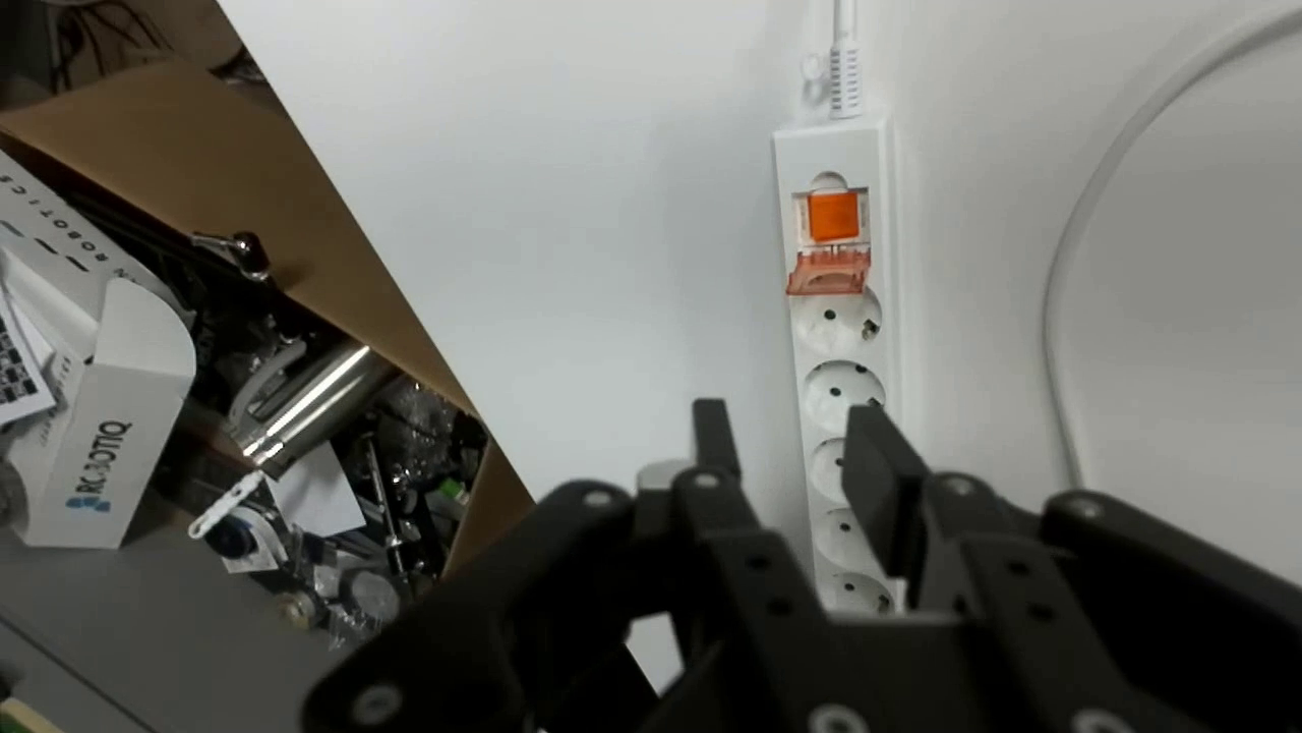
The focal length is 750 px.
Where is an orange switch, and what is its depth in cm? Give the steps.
Pixel: (834, 207)
Edges: (808, 218), (858, 215)
Apparent size = sqrt((858 - 808)**2 + (218 - 215)**2) = 50 px
Real size ~ 2.2 cm
Distance from the camera = focal length * real size / apparent size = 750 * 2.2 / 50 = 33.0 cm
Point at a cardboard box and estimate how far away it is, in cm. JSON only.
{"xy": [83, 449], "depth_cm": 91.9}
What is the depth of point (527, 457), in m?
0.51
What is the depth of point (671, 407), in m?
0.45
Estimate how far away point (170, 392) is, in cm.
90.7
